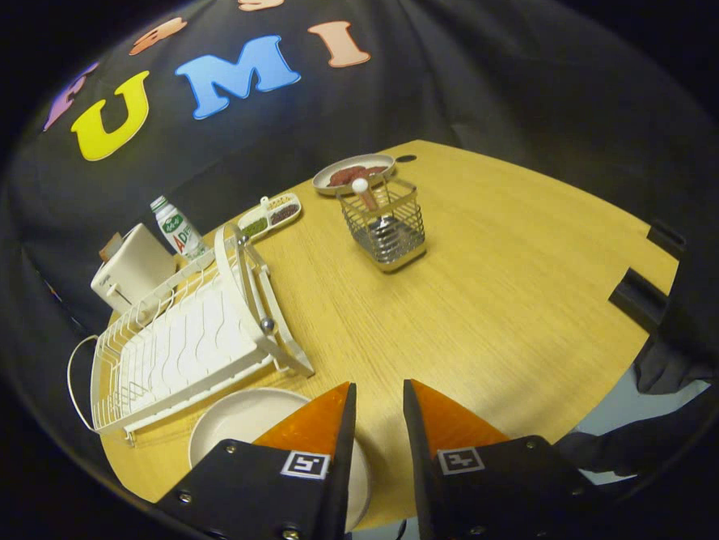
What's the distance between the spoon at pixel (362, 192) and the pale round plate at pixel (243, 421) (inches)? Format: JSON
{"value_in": 11.0}
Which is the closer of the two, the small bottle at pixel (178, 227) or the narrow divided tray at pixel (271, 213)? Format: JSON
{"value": "small bottle"}
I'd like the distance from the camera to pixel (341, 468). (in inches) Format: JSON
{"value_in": 2.4}
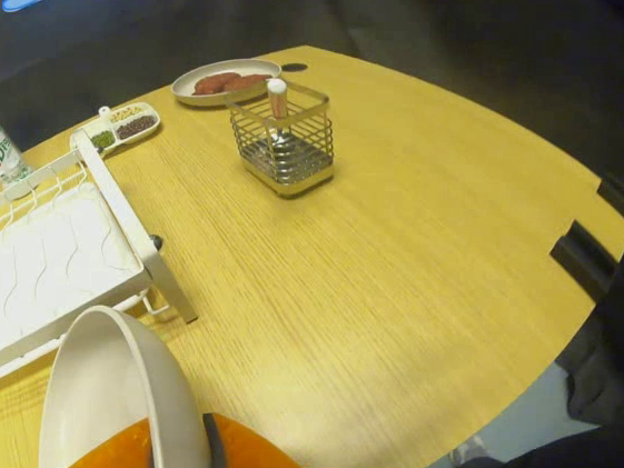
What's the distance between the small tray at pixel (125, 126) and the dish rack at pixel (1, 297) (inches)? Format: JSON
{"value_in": 14.9}
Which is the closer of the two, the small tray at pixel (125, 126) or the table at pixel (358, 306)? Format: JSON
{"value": "table"}
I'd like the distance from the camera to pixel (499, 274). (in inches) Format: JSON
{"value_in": 10.5}
